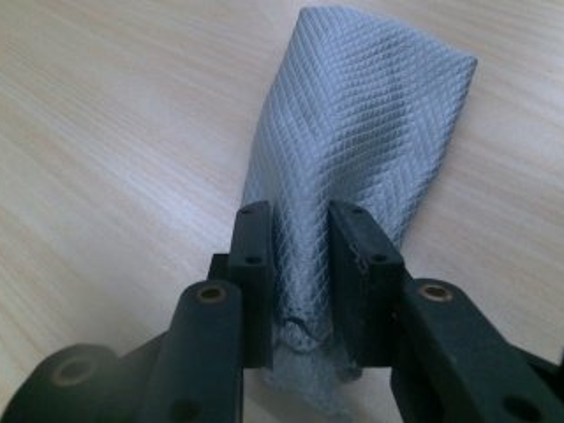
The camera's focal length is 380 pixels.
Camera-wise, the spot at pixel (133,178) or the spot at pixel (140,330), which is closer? the spot at pixel (140,330)
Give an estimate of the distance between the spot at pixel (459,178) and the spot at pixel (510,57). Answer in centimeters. 7.1 centimeters
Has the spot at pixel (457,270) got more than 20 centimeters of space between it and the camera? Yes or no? no
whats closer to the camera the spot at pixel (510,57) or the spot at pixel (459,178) the spot at pixel (459,178)
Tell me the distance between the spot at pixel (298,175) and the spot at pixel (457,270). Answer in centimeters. 6.0 centimeters
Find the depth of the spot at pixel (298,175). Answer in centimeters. 9.8 centimeters
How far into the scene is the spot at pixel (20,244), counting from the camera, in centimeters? 12.1 centimeters
